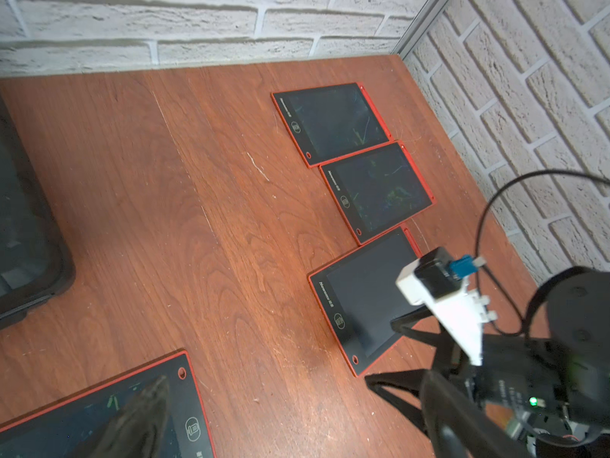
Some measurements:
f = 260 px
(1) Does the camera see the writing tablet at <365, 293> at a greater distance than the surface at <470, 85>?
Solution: No.
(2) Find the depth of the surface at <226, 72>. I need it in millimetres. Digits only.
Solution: 418
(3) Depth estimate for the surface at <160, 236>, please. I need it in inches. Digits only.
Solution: 12
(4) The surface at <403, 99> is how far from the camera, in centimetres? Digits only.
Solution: 59
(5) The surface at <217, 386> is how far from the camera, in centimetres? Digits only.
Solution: 28
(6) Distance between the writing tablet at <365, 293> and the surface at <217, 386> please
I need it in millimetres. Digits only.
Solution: 227
